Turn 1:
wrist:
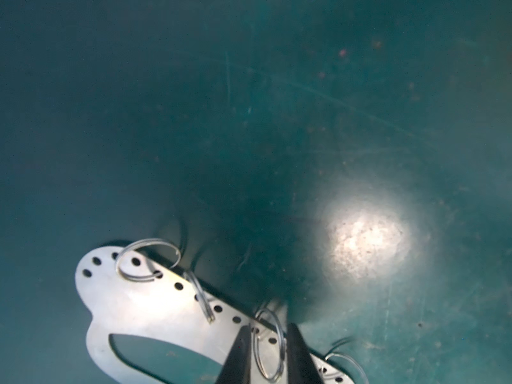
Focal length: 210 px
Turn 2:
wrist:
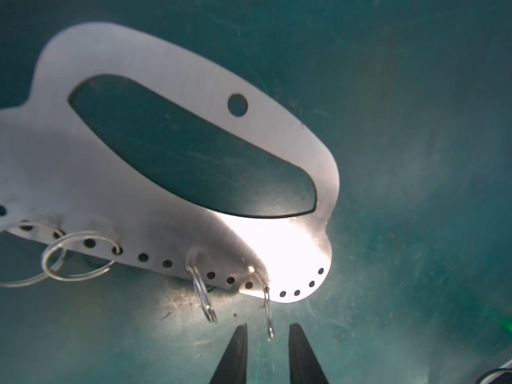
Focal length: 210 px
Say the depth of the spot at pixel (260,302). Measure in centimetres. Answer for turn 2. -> ~11.3 cm
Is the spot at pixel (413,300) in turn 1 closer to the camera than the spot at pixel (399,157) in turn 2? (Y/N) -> Y
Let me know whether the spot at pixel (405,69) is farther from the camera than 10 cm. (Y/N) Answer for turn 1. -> N
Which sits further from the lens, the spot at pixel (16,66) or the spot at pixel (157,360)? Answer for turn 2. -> the spot at pixel (157,360)
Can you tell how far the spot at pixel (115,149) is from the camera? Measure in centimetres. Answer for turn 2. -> ~8.5 cm
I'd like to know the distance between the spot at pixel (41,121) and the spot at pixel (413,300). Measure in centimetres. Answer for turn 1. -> ~16.2 cm
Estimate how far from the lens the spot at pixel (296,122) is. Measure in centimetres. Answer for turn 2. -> ~9.8 cm
